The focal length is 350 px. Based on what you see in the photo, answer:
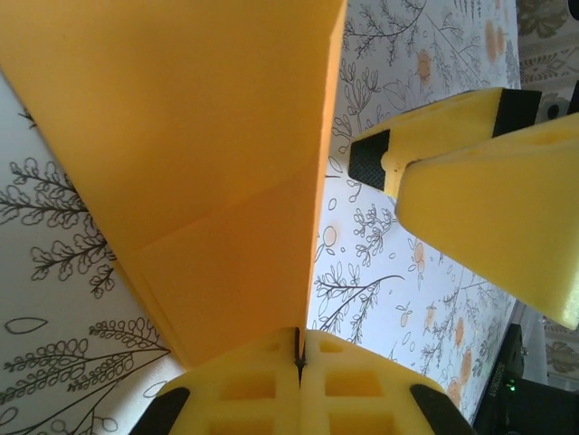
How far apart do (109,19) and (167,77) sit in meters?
0.016

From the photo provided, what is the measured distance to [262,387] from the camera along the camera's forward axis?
7.0cm

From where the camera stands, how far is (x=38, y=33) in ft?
0.235

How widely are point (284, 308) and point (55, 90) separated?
0.073 meters

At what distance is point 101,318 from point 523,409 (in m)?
0.391

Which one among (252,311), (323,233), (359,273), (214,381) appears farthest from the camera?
(359,273)

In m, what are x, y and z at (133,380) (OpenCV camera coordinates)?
(-0.041, 0.042, 0.090)

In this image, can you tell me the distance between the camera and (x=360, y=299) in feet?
0.559

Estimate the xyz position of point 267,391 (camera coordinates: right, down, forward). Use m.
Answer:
(-0.005, 0.035, 0.070)

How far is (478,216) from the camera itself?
0.232 ft

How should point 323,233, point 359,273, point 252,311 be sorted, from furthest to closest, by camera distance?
point 359,273 > point 323,233 > point 252,311

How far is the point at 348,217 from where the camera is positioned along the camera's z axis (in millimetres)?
162

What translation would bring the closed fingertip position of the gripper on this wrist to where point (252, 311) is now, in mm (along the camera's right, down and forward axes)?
(-13, -9, 1)

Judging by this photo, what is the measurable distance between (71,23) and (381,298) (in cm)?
16.8

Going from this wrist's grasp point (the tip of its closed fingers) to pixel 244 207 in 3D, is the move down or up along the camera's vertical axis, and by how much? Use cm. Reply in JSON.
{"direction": "up", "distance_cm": 3.7}

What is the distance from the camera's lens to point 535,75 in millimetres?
487

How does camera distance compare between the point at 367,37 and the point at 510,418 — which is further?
the point at 510,418

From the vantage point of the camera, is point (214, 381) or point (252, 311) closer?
point (214, 381)

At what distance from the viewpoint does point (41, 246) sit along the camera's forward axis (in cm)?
7.5

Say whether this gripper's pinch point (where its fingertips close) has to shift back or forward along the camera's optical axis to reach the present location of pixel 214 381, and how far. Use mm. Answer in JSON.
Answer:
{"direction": "back", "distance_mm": 28}

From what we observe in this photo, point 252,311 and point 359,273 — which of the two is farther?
point 359,273

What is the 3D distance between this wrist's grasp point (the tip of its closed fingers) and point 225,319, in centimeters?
2.1

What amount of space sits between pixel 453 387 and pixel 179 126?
0.287 m

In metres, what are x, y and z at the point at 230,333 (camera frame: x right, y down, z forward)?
(-0.017, 0.032, 0.097)

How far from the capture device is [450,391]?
0.266m

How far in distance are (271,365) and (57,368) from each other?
0.160ft

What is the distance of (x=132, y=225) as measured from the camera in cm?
8.7
